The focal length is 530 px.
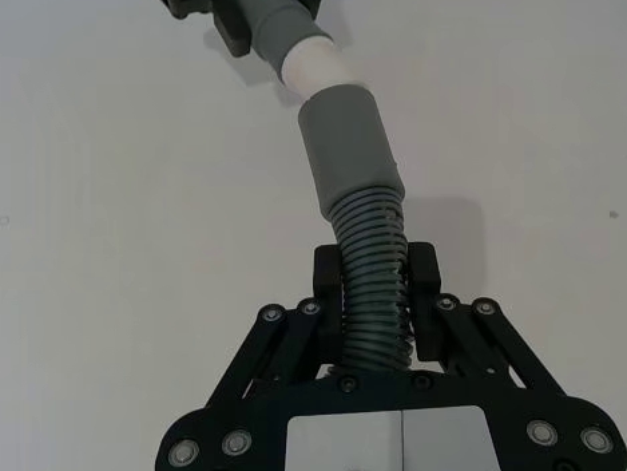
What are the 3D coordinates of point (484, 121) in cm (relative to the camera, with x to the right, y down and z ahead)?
(9.0, -6.0, 26.7)

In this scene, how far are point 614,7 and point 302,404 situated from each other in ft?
1.039

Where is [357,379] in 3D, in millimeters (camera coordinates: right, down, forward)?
(10, 32, 120)

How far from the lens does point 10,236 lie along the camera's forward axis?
0.255 meters

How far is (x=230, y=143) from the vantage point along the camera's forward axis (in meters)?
0.272

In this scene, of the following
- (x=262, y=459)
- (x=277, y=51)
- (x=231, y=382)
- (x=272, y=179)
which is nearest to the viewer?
(x=262, y=459)

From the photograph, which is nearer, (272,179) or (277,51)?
(277,51)

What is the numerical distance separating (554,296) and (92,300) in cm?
19.8

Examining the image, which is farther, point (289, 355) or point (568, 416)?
point (289, 355)

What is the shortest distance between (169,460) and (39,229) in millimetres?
184

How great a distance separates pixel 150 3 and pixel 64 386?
0.768ft

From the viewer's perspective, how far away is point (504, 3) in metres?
0.309

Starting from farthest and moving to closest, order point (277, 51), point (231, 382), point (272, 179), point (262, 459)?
point (272, 179) > point (277, 51) > point (231, 382) > point (262, 459)

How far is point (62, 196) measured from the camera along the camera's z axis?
0.867 feet

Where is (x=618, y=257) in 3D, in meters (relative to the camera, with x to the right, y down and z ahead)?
(0.136, 0.010, 0.225)

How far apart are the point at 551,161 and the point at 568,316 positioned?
3.21 inches

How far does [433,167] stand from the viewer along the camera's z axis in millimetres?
256

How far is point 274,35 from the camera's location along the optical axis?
7.29 inches

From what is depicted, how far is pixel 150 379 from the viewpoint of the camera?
215 millimetres

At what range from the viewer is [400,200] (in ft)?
0.557

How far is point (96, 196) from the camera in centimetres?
26.3

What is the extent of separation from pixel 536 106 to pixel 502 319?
0.170 m

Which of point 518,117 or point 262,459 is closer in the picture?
point 262,459
